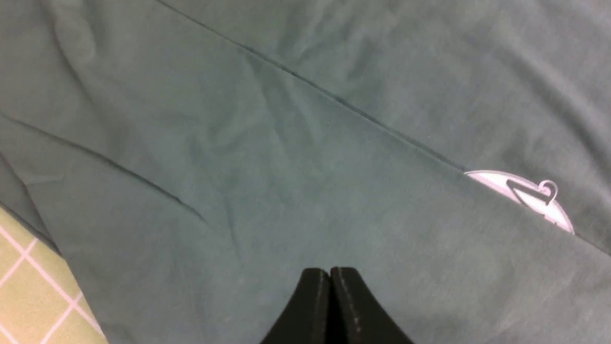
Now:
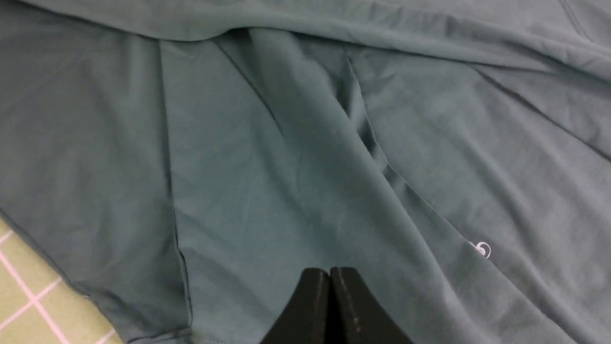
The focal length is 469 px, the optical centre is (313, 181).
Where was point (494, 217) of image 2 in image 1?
[559, 145]
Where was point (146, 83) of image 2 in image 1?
[131, 53]
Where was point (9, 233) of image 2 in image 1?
[34, 244]
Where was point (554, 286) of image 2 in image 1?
out of view
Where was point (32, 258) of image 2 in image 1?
[61, 267]
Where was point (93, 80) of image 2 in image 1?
[78, 61]
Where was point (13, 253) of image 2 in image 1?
[42, 264]
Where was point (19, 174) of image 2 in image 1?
[30, 180]
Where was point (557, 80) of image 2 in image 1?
out of view
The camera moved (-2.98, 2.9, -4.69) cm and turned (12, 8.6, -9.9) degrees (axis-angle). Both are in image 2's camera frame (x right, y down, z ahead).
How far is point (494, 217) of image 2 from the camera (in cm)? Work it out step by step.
In image 1: (559, 145)
Lens distortion: small
Corrected for the turn = (559, 145) rotated by (-12, -8.6, 9.9) degrees = (472, 278)
Disparity in y = 278 − 217 = 61 px
Pixels from centre = 278 − 181 = 97 px
Depth = (focal length × move down − pixels from centre × move ahead) ÷ disparity = (469 × 2.9 − 97 × (-4.69)) ÷ 61 = (1360.1 − (-454.93)) ÷ 61 = 1815.03 ÷ 61 = 29.8 cm
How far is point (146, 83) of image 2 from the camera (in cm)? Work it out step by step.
In image 1: (131, 53)
Lens distortion: small
Corrected for the turn = (131, 53) rotated by (-12, -8.6, 9.9) degrees = (72, 113)
Disparity in x = 72 − 146 = -74 px
Pixels from centre = 72 − 313 = -241 px
Depth = (focal length × move right − pixels from centre × move ahead) ÷ disparity = (469 × (-2.98) − (-241) × (-4.69)) ÷ (-74) = (-1397.62 − 1130.29) ÷ (-74) = -2527.91 ÷ (-74) = 34.2 cm
